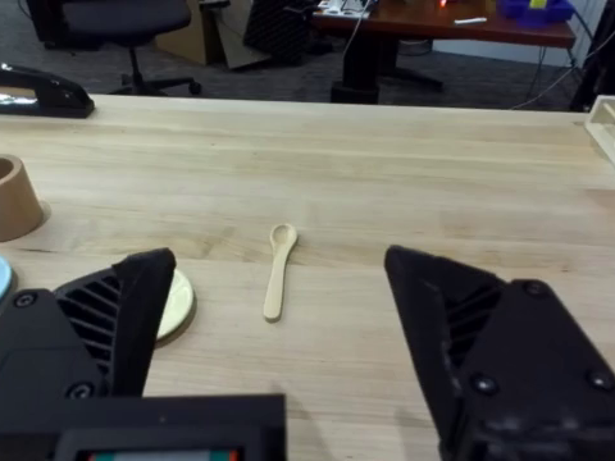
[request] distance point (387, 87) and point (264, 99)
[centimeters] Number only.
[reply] 66.4
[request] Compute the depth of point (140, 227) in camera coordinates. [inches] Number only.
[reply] 16.8
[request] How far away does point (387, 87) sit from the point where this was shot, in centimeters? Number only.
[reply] 252.8
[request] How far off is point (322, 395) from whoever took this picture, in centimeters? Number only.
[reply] 31.1
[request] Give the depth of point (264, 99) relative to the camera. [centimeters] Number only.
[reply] 255.4
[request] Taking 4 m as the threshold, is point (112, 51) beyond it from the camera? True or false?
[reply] false
